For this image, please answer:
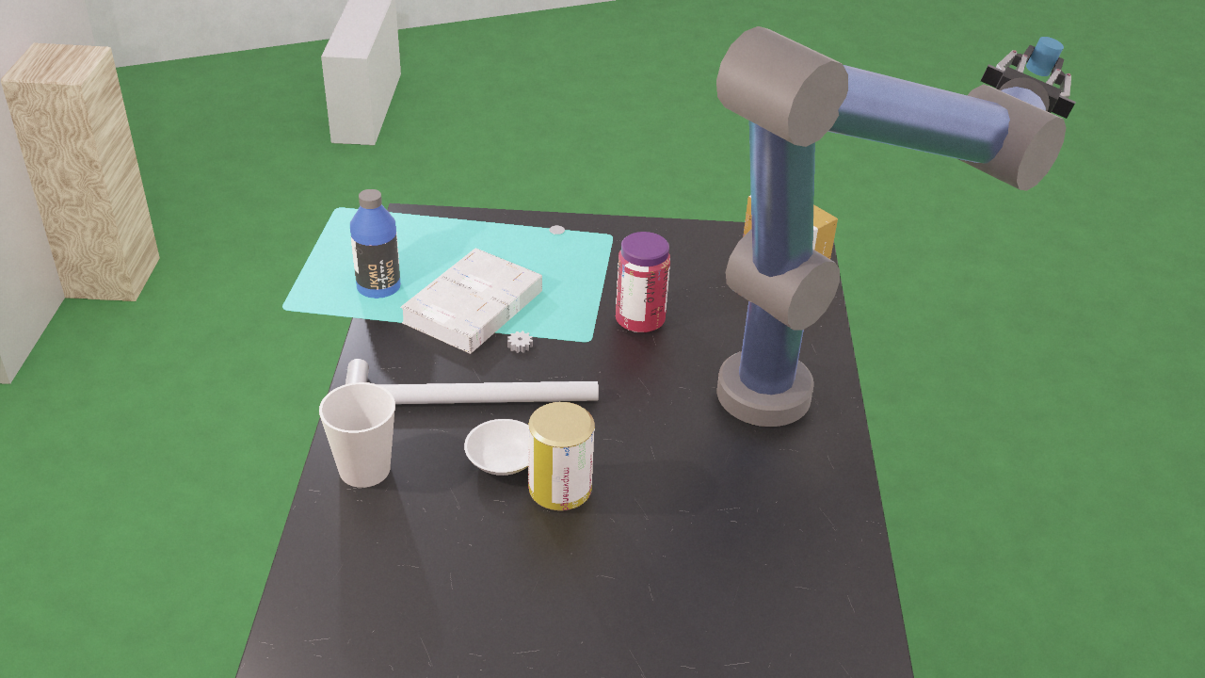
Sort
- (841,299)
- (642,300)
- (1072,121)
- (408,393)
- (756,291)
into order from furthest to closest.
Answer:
(1072,121) → (841,299) → (642,300) → (408,393) → (756,291)

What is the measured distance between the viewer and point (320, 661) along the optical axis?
1257 mm

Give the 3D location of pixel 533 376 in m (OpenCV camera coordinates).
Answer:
(-0.091, 0.049, 1.614)

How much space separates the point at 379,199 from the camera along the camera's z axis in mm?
1657

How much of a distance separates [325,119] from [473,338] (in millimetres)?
2196

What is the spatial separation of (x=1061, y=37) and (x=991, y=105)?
10.400 feet

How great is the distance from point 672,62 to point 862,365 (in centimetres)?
155.1

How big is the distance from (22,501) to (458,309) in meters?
1.258

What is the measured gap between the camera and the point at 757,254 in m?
1.428

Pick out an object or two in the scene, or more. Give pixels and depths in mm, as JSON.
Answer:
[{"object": "cylinder", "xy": [1044, 56], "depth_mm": 1639}, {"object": "can", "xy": [560, 456], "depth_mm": 1370}]

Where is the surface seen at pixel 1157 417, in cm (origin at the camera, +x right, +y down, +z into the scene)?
(123.1, 17.4, 273.6)

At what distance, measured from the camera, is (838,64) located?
1241 millimetres

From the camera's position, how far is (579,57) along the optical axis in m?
4.003

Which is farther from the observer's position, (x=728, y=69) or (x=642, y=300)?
(x=642, y=300)

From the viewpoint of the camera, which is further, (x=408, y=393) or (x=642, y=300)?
(x=642, y=300)

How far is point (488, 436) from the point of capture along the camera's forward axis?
4.939 ft

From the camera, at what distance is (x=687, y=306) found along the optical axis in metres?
1.743

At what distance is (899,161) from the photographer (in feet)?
11.690
